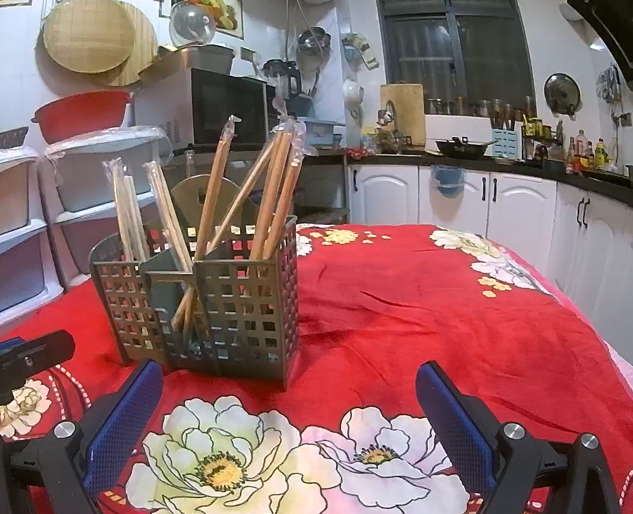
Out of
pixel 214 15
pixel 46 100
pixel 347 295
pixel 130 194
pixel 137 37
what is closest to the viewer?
pixel 130 194

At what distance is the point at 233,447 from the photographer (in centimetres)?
17.2

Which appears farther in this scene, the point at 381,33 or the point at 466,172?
the point at 381,33

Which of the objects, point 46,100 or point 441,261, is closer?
point 441,261

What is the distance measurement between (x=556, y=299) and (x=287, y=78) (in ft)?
4.459

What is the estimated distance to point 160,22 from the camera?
953 millimetres

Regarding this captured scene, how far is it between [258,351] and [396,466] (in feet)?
0.436

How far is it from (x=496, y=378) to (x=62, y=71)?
1.289 meters

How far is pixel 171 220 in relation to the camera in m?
0.267

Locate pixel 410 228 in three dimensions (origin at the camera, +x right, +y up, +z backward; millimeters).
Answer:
(194, 61, -625)

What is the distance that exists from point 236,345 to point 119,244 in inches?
6.24

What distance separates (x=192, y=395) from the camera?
0.700 feet

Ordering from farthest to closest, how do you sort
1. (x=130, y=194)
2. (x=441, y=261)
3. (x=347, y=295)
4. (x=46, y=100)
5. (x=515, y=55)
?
1. (x=515, y=55)
2. (x=46, y=100)
3. (x=441, y=261)
4. (x=347, y=295)
5. (x=130, y=194)

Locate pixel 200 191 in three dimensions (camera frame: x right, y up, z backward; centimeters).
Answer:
(-10.5, 6.1, -27.1)

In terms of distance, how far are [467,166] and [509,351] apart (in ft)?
5.098

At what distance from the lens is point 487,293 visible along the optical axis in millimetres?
352

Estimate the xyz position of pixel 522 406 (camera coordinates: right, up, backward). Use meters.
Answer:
(0.158, -0.107, -0.179)

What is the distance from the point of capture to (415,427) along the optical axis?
0.599 feet

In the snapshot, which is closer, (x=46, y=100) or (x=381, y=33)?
(x=46, y=100)

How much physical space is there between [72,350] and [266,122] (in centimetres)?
117.1

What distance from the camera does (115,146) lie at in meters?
0.610

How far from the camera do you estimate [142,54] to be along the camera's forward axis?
2.946 ft

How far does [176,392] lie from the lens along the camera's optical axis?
0.705 ft
